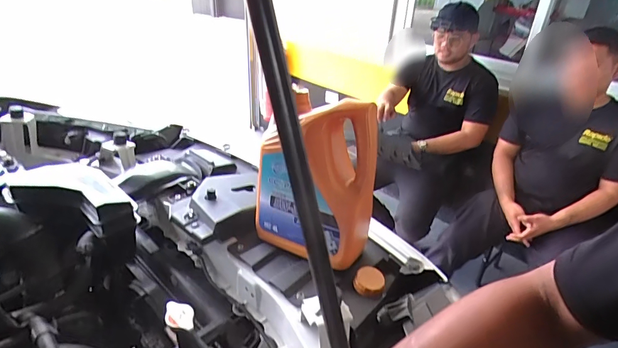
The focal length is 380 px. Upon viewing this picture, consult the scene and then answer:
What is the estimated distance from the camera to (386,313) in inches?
22.12

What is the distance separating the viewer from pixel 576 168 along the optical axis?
1.39 meters

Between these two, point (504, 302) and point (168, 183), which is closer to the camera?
point (504, 302)

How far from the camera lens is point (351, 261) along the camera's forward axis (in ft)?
2.19

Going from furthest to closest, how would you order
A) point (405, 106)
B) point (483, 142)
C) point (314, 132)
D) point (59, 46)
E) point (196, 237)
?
point (405, 106)
point (483, 142)
point (59, 46)
point (196, 237)
point (314, 132)

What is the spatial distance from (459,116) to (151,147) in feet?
4.18

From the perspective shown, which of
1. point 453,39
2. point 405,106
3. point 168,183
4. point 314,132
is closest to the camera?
point 314,132

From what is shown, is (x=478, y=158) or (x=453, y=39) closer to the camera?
(x=453, y=39)

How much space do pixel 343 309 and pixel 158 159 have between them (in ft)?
2.02

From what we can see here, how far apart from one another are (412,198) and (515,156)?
0.45 meters

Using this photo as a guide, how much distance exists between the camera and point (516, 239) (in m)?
1.44

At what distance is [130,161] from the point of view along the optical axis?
0.95 meters

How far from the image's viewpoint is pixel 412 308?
23.25 inches

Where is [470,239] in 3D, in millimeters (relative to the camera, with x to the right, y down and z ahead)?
(658, 267, 1554)

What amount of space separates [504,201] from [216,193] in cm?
118.8

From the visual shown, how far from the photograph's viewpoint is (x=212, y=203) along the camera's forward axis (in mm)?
750

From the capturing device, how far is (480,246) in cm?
156.6

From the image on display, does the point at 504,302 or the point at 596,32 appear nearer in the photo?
the point at 504,302

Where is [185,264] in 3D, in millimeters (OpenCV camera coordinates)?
(-265, 194, 822)

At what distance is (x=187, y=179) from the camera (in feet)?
2.89

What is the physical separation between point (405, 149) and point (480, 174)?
0.42 metres

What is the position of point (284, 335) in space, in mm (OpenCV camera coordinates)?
(-40, 266, 630)

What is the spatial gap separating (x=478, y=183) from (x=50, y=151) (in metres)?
1.69
